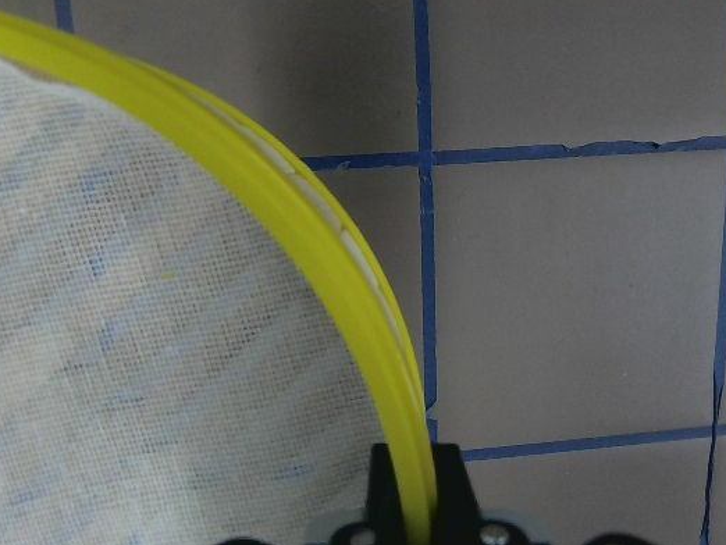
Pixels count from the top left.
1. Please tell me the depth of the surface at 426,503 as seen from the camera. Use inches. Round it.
I'd say 5 inches.
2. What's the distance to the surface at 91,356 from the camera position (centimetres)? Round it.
Maybe 16 centimetres.
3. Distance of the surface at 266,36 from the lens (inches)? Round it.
Maybe 17 inches.
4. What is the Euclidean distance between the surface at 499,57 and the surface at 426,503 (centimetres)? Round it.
It comes to 39 centimetres.
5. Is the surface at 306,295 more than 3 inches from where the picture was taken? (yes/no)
Yes.
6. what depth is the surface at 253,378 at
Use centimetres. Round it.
16 centimetres.
